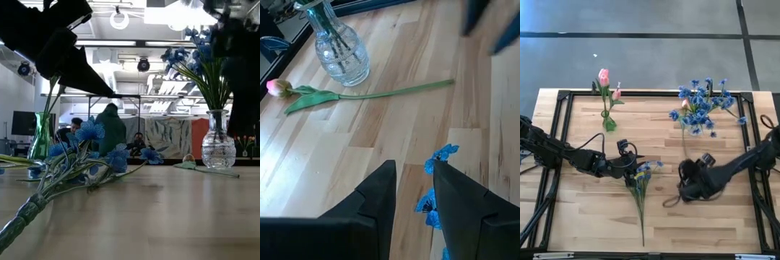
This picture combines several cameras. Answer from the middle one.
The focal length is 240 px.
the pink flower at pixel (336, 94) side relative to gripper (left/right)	left
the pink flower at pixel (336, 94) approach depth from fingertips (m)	0.27
